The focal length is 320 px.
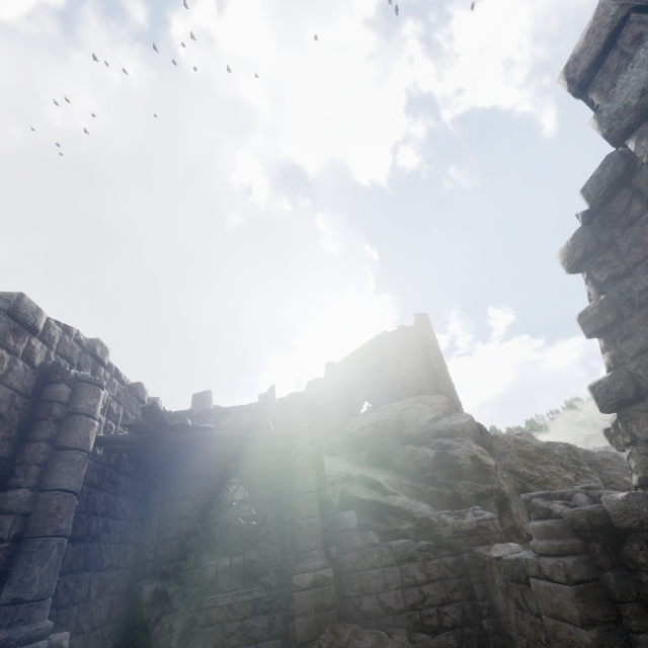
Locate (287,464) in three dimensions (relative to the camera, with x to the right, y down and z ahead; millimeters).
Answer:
(-1045, 3966, 9164)

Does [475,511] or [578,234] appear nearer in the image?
[578,234]

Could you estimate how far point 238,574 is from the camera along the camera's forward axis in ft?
32.4

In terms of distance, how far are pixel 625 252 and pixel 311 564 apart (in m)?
9.07

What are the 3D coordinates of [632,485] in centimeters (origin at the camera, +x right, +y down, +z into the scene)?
(2004, 1050, 2106)

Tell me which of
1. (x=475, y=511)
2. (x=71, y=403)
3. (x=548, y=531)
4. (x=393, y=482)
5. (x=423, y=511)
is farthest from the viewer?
(x=393, y=482)

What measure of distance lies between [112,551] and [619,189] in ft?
37.7

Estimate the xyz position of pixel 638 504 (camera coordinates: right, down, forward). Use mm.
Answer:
(4124, 2371, 4250)

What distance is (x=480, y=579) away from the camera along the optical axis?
845cm

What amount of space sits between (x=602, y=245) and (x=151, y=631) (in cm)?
1160

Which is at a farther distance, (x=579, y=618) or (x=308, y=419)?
(x=308, y=419)

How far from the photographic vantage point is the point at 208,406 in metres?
23.1

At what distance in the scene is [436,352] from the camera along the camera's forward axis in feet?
94.3

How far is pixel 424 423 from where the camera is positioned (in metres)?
18.7

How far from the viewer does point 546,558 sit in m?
5.01

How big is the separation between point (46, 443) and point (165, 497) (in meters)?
5.17

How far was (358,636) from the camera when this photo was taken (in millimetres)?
6973

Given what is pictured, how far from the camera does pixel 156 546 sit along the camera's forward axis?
8.59 m

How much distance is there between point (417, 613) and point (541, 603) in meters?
4.38

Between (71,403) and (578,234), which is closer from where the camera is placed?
(578,234)

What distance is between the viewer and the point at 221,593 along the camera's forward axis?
27.5 feet

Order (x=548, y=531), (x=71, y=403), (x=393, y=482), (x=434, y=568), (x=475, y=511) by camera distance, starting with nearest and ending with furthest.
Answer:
(x=548, y=531) → (x=71, y=403) → (x=434, y=568) → (x=475, y=511) → (x=393, y=482)

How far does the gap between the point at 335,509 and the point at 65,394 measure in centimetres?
742
